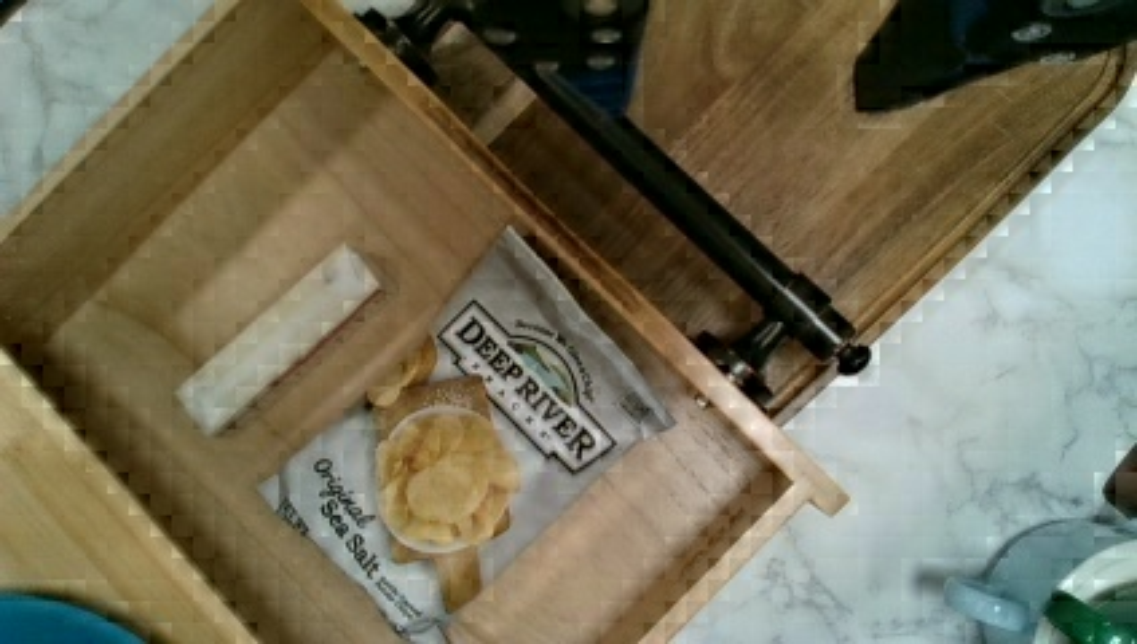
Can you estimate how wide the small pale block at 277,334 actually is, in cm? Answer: 2.8 centimetres
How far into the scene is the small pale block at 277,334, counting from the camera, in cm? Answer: 41.2 centimetres
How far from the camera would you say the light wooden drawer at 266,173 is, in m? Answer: 0.457 metres
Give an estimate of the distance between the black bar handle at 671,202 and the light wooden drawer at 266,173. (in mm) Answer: 229 millimetres
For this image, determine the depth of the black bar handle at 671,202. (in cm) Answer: 38.3 centimetres
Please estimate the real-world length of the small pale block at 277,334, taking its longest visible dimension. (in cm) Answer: 11.3 centimetres
